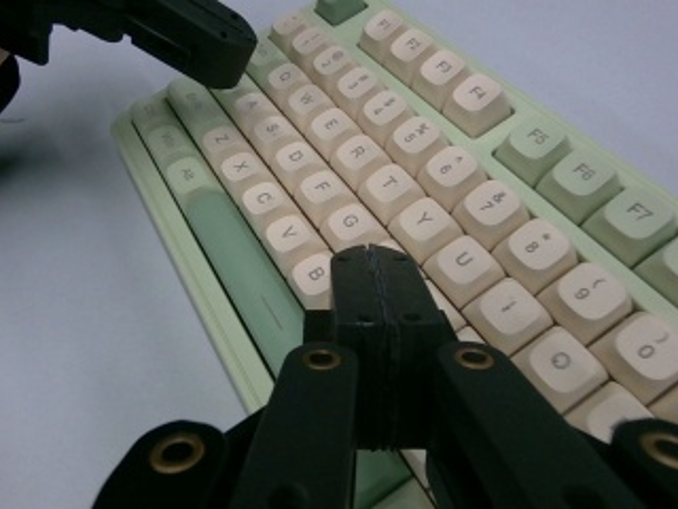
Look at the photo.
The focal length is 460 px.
Q1. How far away does the keyboard at (471, 181) sit from the point where this was shot? I need it in m.
A1. Its depth is about 0.150 m.

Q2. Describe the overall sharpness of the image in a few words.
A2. slightly soft and grainy

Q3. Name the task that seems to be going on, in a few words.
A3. pressing keys on a keyboard

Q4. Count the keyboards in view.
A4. one

